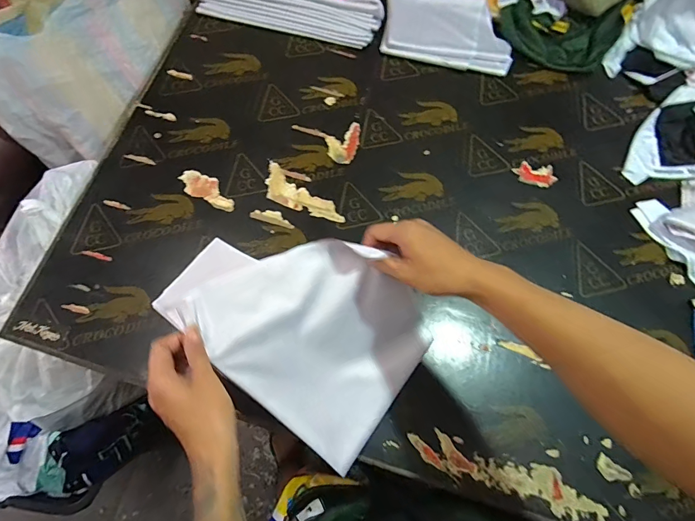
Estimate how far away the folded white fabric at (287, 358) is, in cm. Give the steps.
Edges: (207, 244), (392, 403)
Physical size ≈ 30.4 cm
Size in pixels = √((392 - 207)² + (403 - 244)²) = 244 px
Focal length ≈ 380 px
Distance from the camera = focal length · physical size / size in pixels = 380 · 30.4 / 244 = 47.3 cm
